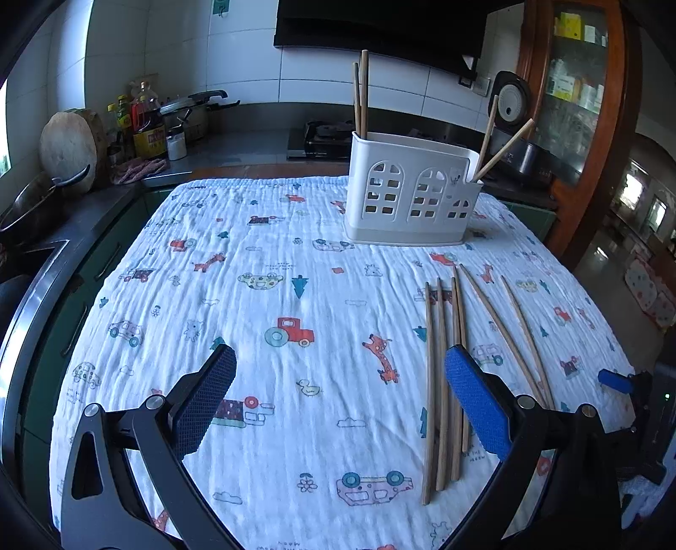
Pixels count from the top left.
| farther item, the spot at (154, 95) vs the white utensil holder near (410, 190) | The spot at (154, 95). |
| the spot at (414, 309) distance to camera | 27.7 centimeters. |
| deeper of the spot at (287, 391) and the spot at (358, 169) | The spot at (358, 169). |
